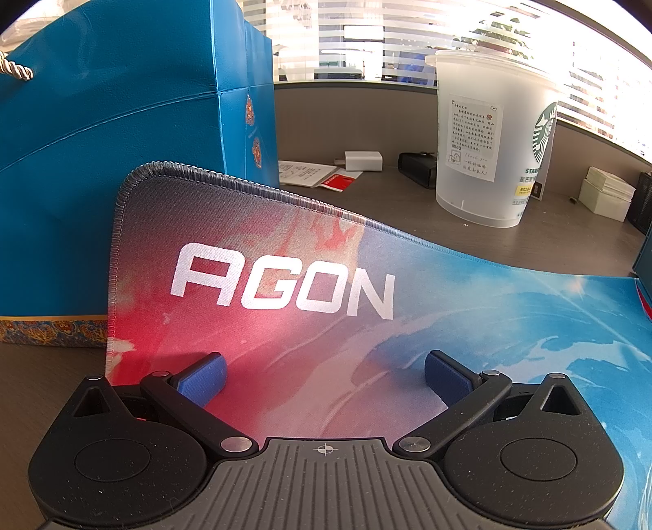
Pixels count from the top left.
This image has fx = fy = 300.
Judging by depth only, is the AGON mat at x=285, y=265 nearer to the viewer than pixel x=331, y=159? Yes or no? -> Yes.
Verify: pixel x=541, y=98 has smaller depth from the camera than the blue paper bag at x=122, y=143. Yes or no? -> No.
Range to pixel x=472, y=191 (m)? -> About 0.276 m.
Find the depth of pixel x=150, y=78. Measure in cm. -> That's 7.6 cm.
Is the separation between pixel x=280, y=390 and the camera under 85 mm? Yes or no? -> No.
